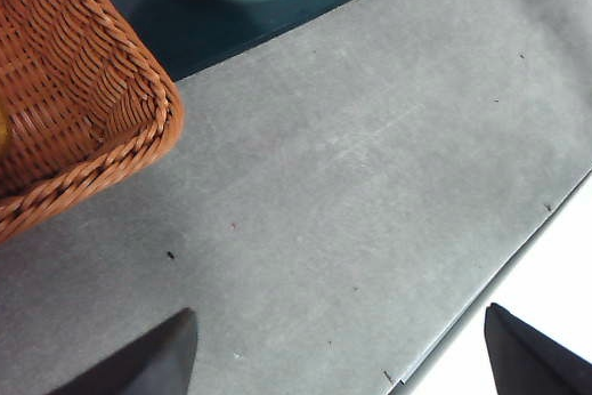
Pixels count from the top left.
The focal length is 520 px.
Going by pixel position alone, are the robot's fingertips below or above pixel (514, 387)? above
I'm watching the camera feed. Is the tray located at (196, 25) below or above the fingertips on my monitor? above
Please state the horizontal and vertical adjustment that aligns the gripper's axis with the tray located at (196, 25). 10.5 centimetres to the left; 5.5 centimetres up
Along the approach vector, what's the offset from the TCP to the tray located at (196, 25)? 28.3 centimetres
